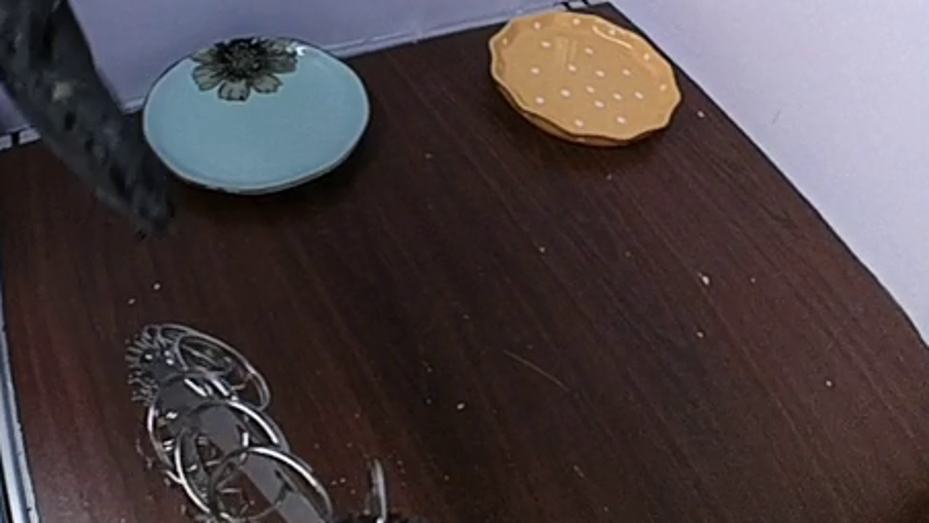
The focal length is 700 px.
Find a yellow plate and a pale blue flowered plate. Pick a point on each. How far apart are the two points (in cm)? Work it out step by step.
Yellow plate: pixel (589, 83), depth ≈ 66.6 cm
Pale blue flowered plate: pixel (255, 115), depth ≈ 61.3 cm
Gap in the image plane ≈ 32.2 cm
Depth gap = 66.6 − 61.3 = 5.3 cm
Total distance = √(gap in the image plane² + depth gap²) = √(32.2² + 5.3²) = 32.6 cm
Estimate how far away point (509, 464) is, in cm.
41.7
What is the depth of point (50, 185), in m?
0.555
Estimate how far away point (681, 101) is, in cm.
67.4
